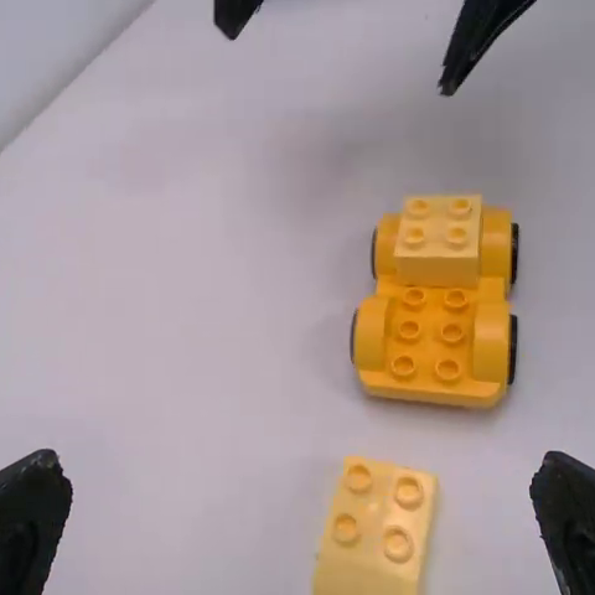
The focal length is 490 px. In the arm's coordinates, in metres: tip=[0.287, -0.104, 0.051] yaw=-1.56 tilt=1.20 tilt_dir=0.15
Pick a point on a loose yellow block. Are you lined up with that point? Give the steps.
Loose yellow block: pixel (373, 527)
Spot straight below the gripper: (377, 562)
Gap right in the picture ≈ 0.000 m
Gap up in the picture ≈ 0.010 m
Picture right, in the arm's axes = (cos(yaw), sin(yaw)) = (cos(-1.56), sin(-1.56)) = (0.011, -1.000)
Picture up, in the arm's axes = (-sin(yaw), cos(yaw)) = (1.000, 0.011)
Move = gap right × picture right + gap up × picture up = 0.000 × (0.011, -1.000) + 0.010 × (1.000, 0.011) = (0.010, 0.000) m
Target = tip + move = (0.287, -0.104) + (0.010, 0.000) = (0.297, -0.104) m
Distance to move = √(0.010² + 0.000²) = 0.010 m
Lined up (within 0.02 m)? 0.010 < 0.02, so yes
